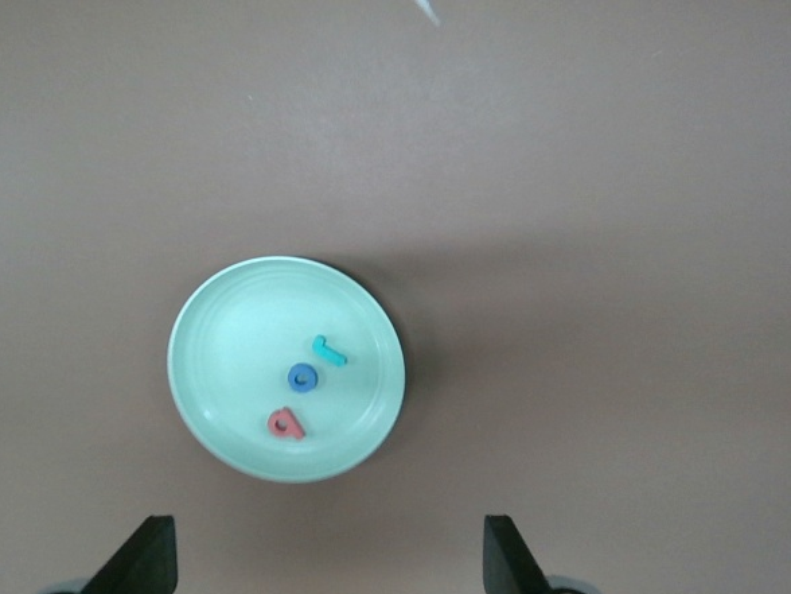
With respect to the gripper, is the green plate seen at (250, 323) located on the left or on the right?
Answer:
Left.
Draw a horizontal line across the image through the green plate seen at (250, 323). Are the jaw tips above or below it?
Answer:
Below.
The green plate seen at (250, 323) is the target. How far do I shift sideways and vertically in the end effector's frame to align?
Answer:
Left: 8.7 centimeters, then up: 4.2 centimeters.
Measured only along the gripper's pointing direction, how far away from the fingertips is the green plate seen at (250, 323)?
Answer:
28.3 centimeters.
